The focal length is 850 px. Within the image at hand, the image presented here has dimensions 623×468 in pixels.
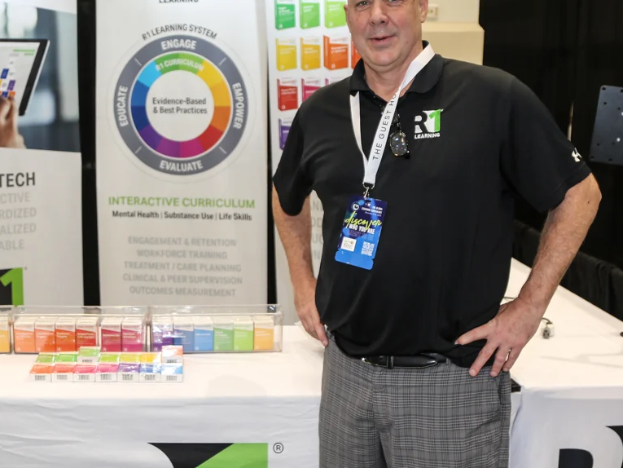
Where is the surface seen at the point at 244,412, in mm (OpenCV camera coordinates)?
(-163, 433, 2067)

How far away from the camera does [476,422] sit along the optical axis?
5.74 ft

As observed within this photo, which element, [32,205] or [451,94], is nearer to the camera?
[451,94]

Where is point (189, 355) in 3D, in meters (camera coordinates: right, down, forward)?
(-0.34, 0.33, 2.32)

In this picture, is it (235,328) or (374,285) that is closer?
(374,285)

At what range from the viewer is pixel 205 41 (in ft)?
11.5

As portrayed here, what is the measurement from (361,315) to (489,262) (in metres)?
0.27

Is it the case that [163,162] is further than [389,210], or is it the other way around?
[163,162]

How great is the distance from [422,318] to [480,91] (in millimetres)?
454

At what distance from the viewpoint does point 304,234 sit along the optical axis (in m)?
2.07

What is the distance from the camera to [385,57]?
1.72 meters

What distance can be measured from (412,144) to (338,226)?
0.73 feet

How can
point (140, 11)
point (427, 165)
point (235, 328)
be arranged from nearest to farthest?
point (427, 165), point (235, 328), point (140, 11)

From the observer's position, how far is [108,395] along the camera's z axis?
2028mm

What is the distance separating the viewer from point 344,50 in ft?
11.2

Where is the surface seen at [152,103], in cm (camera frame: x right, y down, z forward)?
(-67, -55, 354)

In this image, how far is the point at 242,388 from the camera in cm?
211

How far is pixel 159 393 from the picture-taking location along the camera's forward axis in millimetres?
2058

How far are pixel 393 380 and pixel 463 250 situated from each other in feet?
0.97

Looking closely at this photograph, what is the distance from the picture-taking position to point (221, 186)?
359 centimetres

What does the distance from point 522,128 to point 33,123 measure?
7.86 ft

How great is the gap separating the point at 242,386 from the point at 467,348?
2.06ft

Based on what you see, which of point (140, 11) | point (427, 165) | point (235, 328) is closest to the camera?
point (427, 165)
